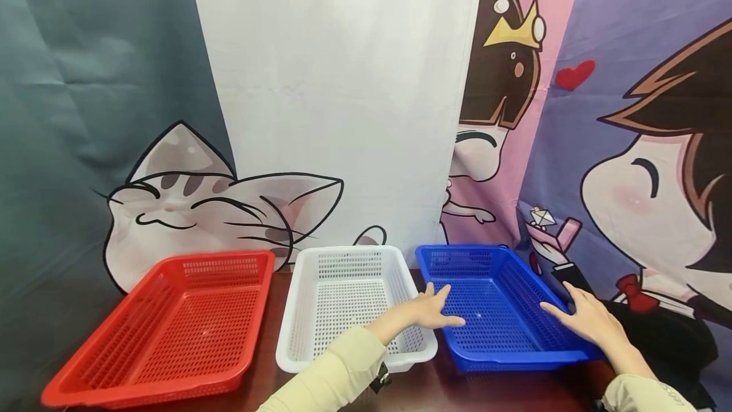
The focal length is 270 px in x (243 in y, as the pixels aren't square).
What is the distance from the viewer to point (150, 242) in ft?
2.073

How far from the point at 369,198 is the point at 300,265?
0.245 m

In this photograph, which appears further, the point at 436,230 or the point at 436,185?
the point at 436,230

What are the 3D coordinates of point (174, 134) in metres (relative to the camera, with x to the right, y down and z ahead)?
(-0.404, -0.168, 0.558)

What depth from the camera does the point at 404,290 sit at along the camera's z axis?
0.609 meters

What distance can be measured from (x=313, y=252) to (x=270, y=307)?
174 mm

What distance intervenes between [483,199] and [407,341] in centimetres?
42.8

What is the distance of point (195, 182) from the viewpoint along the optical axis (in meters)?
0.611

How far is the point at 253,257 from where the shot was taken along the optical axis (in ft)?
2.192

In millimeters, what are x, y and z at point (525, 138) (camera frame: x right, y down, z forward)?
(375, -181, 635)

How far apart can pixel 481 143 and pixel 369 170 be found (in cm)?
26.0

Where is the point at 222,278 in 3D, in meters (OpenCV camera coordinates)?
(-0.371, 0.204, 0.681)

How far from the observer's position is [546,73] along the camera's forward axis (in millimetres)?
567

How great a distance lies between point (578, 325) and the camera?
0.442 m

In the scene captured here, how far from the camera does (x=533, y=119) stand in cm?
61.7

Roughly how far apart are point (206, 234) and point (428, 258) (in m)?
0.585

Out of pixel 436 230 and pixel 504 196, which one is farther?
pixel 436 230

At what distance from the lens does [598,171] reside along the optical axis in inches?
20.44

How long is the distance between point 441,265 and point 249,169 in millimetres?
573

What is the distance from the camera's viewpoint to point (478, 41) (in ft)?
1.708
